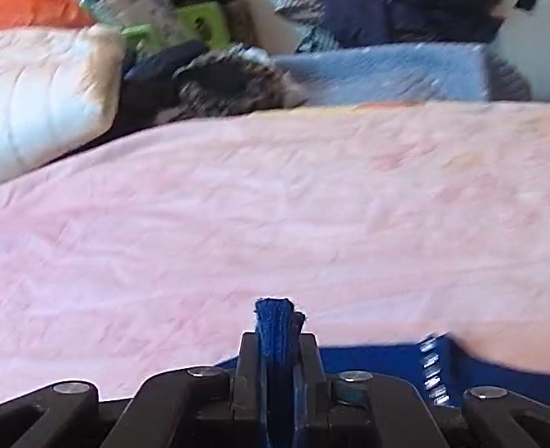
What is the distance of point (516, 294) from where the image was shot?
31.5 cm

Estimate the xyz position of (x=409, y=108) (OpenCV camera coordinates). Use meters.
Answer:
(0.145, -0.124, 0.644)

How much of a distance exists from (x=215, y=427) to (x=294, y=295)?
0.889 feet

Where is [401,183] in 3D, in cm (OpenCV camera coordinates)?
(9.9, -3.2, 47.3)

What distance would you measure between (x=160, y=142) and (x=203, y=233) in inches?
10.19

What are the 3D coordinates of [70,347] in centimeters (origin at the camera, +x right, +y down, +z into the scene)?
(-12.6, 7.7, 36.1)

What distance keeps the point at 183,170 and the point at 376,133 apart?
0.194 metres

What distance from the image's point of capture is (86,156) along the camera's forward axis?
707 mm

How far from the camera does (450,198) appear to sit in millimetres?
432

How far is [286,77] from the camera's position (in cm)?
89.7

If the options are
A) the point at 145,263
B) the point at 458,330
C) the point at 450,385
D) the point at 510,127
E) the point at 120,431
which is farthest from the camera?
the point at 510,127

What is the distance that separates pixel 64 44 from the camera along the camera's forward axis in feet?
2.708

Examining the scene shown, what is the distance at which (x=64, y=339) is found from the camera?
36.9 cm

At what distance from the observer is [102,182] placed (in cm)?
61.6

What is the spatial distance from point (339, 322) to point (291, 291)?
0.047 meters

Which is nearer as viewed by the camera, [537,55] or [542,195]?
[542,195]

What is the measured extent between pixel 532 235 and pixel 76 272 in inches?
12.72

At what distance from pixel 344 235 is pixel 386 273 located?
0.065 metres

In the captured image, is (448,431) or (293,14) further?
(293,14)

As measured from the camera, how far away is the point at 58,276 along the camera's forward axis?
45.0 cm

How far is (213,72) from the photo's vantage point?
2.633 feet

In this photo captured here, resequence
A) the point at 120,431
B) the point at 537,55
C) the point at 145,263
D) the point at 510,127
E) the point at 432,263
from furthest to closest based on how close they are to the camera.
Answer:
the point at 537,55
the point at 510,127
the point at 145,263
the point at 432,263
the point at 120,431

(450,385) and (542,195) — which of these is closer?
(450,385)
